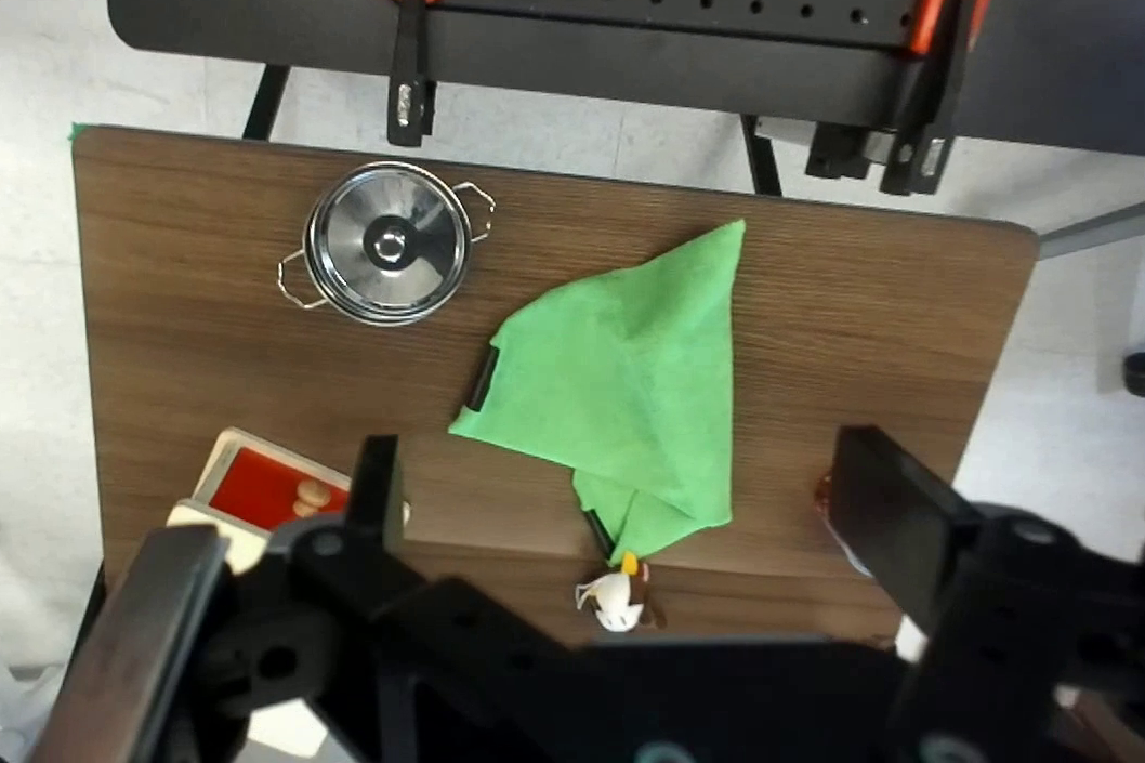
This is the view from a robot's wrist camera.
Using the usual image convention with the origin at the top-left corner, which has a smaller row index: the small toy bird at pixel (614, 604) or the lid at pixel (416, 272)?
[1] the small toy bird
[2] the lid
2

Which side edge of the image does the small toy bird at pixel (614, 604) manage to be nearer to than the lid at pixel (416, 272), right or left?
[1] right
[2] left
1

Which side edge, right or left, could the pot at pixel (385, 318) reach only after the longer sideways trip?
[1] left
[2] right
2

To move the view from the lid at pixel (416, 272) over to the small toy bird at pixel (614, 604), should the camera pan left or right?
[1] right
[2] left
1

